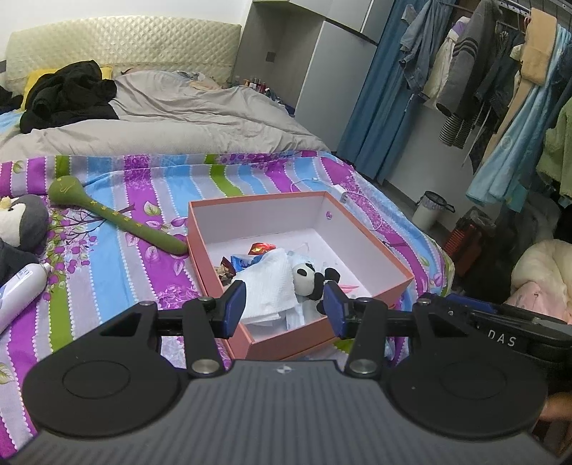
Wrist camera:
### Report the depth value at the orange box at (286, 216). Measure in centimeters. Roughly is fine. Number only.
64

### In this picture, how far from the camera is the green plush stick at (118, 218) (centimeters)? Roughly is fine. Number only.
52

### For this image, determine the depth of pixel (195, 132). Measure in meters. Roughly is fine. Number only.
0.81

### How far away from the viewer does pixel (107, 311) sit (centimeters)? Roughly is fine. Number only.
37

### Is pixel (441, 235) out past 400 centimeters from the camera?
Nope

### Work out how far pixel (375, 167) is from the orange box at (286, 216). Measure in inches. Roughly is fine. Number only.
81

